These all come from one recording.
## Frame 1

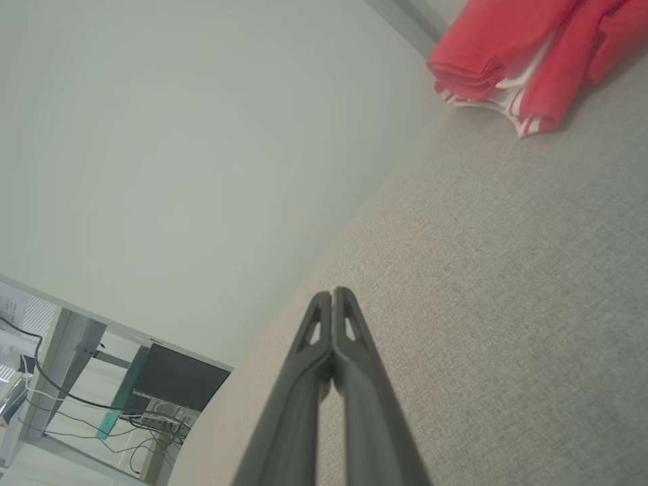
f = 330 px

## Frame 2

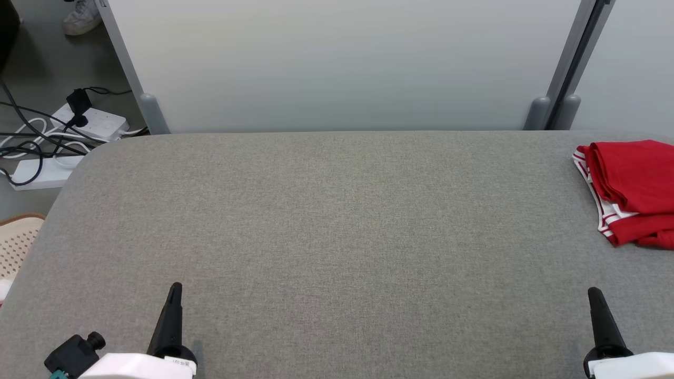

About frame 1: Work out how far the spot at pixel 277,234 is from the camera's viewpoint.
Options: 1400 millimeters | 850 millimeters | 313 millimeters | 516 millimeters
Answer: 850 millimeters
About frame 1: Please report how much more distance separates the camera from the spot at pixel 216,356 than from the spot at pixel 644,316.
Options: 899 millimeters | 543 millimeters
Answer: 899 millimeters
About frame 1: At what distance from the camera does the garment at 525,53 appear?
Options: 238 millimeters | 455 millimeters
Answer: 238 millimeters
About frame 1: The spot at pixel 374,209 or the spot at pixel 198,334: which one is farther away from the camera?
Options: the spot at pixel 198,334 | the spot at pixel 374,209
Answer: the spot at pixel 198,334
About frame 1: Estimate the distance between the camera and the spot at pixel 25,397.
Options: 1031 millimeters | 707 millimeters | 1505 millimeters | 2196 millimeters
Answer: 1031 millimeters
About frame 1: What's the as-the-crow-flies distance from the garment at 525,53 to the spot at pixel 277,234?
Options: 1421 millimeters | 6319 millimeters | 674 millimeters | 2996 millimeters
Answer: 674 millimeters
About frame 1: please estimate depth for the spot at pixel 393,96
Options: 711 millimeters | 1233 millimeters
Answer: 711 millimeters
